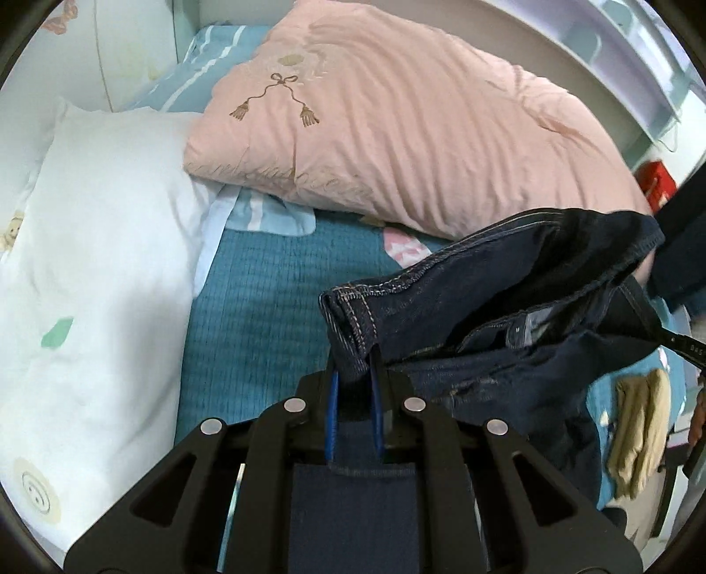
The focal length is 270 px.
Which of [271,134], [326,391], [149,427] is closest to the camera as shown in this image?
[326,391]

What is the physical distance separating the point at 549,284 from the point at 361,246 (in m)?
0.255

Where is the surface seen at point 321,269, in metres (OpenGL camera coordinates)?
(-0.038, 0.027, -0.341)

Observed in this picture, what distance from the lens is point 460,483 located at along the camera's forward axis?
0.044 metres

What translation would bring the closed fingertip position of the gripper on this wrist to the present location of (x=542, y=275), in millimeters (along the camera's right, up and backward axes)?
(123, 45, -15)

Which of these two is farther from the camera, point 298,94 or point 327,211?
point 327,211

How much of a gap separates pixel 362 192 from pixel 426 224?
0.311 feet

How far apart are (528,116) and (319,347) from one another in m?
0.468

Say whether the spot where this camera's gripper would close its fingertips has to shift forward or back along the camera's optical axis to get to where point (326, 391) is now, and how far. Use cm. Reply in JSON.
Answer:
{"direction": "back", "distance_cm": 4.9}

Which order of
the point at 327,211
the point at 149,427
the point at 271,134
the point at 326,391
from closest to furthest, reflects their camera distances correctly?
the point at 326,391 < the point at 149,427 < the point at 271,134 < the point at 327,211

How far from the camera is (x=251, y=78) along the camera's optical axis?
0.249 meters

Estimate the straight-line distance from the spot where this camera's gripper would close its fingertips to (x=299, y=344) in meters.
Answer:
0.177

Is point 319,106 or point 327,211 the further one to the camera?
point 327,211

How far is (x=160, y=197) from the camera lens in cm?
25.9

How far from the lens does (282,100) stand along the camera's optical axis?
246 mm

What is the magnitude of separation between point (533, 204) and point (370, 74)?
0.905 ft

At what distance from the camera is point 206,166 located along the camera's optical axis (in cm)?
27.4

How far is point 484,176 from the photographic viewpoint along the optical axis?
11.42 inches

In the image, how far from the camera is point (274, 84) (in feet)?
0.805

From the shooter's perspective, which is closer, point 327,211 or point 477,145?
point 477,145

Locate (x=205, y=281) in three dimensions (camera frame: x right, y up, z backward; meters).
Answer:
(-0.180, 0.012, -0.306)

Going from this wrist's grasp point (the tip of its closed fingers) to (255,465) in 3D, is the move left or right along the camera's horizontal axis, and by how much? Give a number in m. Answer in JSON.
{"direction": "left", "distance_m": 0.022}

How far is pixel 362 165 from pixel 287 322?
19.6cm

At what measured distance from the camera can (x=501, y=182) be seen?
11.55 inches

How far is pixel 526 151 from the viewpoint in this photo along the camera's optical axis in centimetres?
28.8

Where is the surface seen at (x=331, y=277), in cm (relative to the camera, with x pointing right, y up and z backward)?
(-2.5, 1.8, -33.9)

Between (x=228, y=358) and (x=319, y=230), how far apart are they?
0.202m
